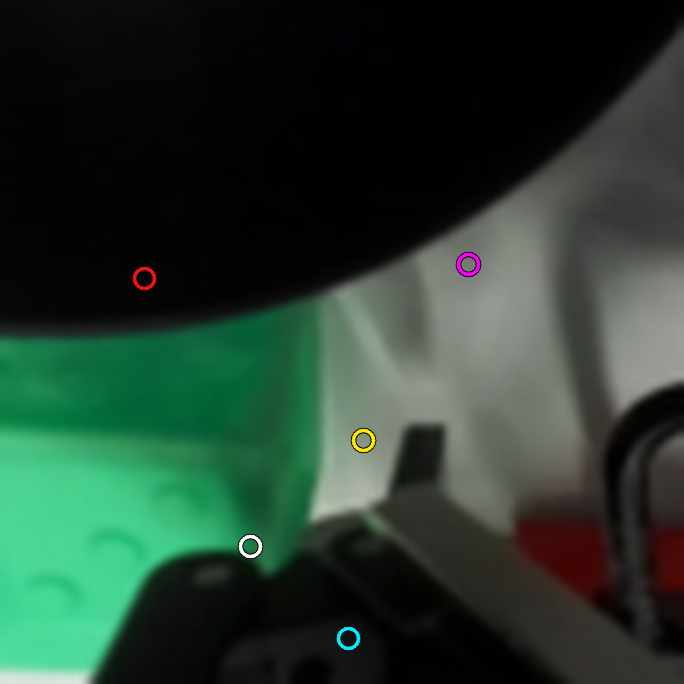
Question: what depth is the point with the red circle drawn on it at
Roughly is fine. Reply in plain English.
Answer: Roughly 110 millimeters from the viewpoint.

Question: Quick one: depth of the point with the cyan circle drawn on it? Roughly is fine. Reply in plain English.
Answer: Approximately 103 millimeters.

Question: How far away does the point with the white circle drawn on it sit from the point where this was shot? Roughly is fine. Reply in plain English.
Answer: The depth is 143 millimeters.

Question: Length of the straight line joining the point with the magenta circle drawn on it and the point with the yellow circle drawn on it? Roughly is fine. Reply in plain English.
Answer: Estimated: 50 millimeters.

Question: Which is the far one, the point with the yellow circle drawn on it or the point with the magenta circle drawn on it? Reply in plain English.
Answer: The point with the yellow circle drawn on it is further away.

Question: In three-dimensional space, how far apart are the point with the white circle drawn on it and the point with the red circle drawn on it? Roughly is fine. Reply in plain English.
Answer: Approximately 54 millimeters.

